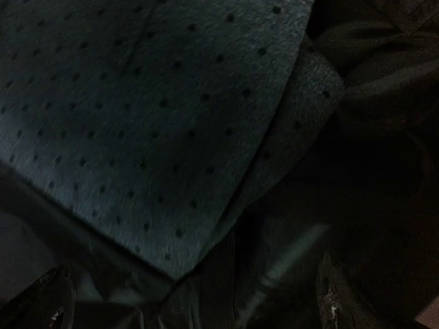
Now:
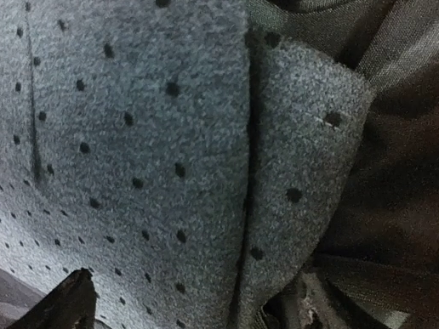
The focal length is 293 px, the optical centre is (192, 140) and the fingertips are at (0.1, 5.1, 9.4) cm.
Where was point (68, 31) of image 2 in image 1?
out of view
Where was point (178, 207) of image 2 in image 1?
[234, 113]
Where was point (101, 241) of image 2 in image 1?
[144, 135]
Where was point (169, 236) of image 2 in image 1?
[216, 133]
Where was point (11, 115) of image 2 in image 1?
[120, 24]
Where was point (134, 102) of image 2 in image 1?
[231, 50]
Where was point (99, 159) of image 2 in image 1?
[185, 74]
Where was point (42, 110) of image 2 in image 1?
[152, 31]
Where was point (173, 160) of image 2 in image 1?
[243, 86]
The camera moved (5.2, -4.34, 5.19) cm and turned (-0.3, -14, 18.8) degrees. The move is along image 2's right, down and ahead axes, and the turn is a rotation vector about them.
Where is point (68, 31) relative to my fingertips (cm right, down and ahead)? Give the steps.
Same point in image 1: out of view, so can't triangulate
Depth by eye ≈ 7.7 cm
Right of the camera ≈ -3.6 cm
Down from the camera ≈ -3.2 cm
Offset = (right, down, depth) − fingertips = (-3.6, -3.2, 7.7) − (0.1, 5.1, 9.4) = (-3.7, -8.3, -1.7) cm
Is that point where the fingertips would close? no
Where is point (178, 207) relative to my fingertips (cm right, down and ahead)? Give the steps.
Same point in image 1: (234, 113)
Lens distortion: small
Without the rotation = (234, 113) rotated by (0.3, 14, -18.8) degrees = (298, 85)
Shift in y = 85 − 207 = -122 px
Pixels from centre = 85 − 140 = -55 px
Depth = (focal length × move down − pixels from centre × move ahead) ÷ shift = (293 × (-4.34) − (-55) × 5.19) ÷ (-122) = (-1271.62 − (-285.45)) ÷ (-122) = -986.17 ÷ (-122) = 8.1 cm
Right of the camera = (x − centre x) × depth ÷ focal length = (178 − 192) × 8.1 ÷ 293 = -0.4 cm
Down from the camera = (y − centre y) × depth ÷ focal length = (207 − 140) × 8.1 ÷ 293 = 1.9 cm
Offset = (right, down, depth) − fingertips = (-0.4, 1.9, 8.1) − (0.1, 5.1, 9.4) = (-0.5, -3.2, -1.3) cm
Is that point where the fingertips would close? no
